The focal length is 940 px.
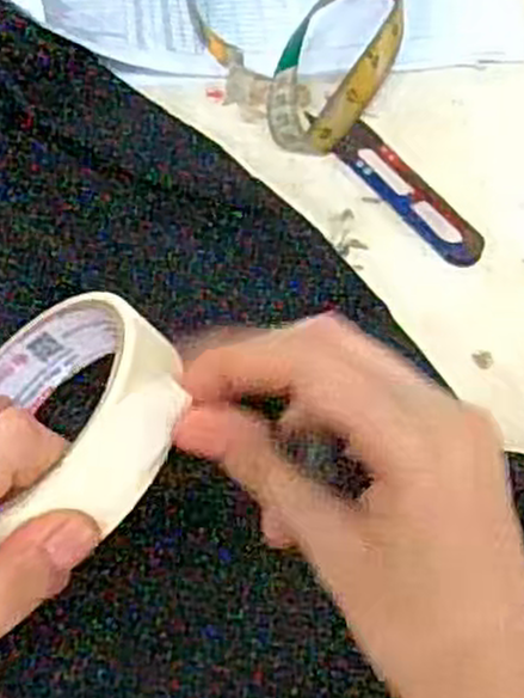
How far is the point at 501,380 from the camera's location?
422mm

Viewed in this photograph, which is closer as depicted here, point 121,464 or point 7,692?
point 121,464

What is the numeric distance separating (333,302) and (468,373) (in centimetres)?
6.7

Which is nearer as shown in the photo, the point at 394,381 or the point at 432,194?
the point at 394,381

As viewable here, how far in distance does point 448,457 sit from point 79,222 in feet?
0.847

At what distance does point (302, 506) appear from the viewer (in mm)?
254

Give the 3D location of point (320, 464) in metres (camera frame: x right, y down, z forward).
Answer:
(0.015, 0.029, 0.250)

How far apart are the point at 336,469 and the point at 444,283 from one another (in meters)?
0.212

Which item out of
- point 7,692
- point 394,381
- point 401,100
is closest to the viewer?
point 394,381

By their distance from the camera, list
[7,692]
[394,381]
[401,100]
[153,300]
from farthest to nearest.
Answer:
[401,100] > [153,300] > [7,692] > [394,381]

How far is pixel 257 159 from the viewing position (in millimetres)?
466

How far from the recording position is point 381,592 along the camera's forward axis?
257mm

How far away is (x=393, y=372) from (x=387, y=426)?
0.053 ft

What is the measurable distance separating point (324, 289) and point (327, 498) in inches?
7.23

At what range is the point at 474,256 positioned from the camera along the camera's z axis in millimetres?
447

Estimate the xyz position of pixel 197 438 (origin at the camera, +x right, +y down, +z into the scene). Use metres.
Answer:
(-0.017, 0.023, 0.254)

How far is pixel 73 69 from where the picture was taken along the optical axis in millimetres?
469

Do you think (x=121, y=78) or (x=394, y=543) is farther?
(x=121, y=78)

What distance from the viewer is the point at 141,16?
0.503 meters

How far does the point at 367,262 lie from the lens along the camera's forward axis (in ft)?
1.454

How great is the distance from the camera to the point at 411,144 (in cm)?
47.9

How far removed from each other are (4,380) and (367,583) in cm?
14.4

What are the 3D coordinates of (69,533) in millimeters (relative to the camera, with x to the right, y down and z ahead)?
(-52, 49, 258)
